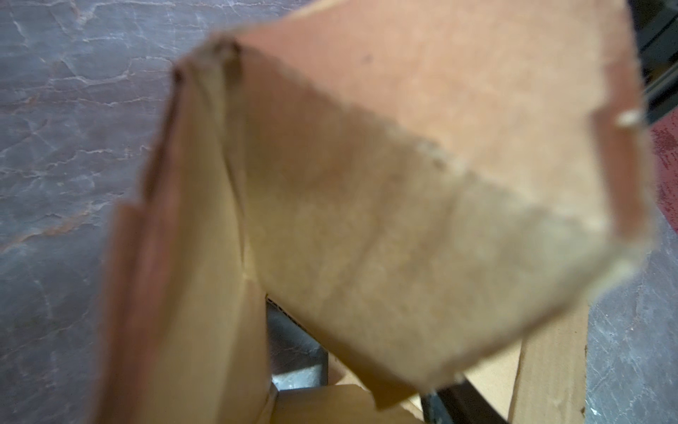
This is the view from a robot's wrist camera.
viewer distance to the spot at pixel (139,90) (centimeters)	18.6
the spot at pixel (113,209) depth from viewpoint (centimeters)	15.5
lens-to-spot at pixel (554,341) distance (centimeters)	22.0
